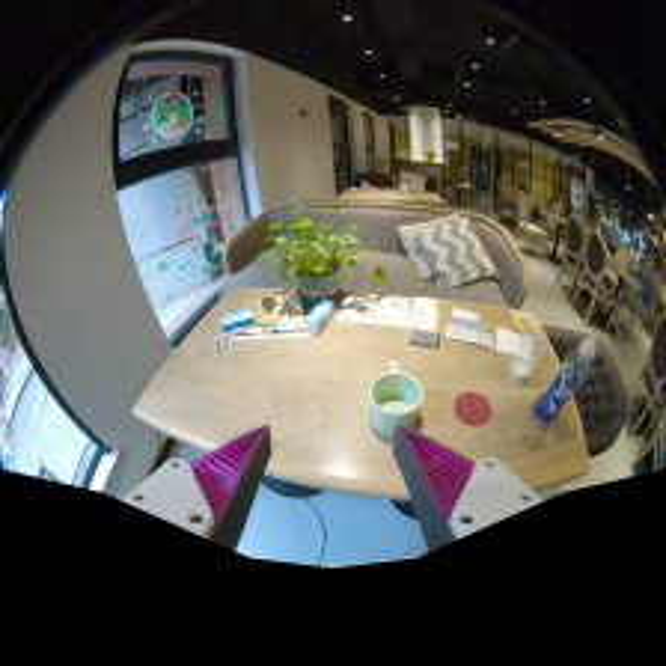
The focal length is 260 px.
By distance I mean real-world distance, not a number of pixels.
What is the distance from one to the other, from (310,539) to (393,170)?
5122 millimetres

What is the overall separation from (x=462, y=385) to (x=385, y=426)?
0.768 ft

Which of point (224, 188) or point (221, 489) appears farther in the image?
point (224, 188)

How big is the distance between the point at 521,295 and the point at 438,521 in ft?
4.635

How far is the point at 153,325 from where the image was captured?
1.024m

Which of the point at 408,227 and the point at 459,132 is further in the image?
the point at 459,132

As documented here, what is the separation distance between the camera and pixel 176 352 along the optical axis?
70.9cm

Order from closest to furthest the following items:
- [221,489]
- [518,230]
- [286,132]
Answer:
1. [221,489]
2. [286,132]
3. [518,230]

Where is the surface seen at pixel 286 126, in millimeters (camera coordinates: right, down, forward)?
(-471, -2025, 1920)

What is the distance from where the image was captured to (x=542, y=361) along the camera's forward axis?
1.882 ft

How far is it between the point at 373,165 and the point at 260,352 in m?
6.002

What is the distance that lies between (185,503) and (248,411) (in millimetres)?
506

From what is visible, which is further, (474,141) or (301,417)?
(474,141)

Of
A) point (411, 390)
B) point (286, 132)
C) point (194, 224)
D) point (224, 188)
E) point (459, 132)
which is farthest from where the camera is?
point (459, 132)

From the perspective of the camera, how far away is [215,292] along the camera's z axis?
1.632 metres

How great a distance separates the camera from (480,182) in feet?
15.415

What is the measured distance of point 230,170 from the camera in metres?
1.610

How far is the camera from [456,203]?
486.1cm

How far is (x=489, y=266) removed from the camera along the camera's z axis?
4.257 feet

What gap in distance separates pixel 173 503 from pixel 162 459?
1479mm

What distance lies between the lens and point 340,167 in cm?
390.4

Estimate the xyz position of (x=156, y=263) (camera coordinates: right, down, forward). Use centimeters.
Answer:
(-101.4, -38.9, 117.9)

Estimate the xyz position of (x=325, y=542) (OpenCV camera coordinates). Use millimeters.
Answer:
(-37, 857, 788)
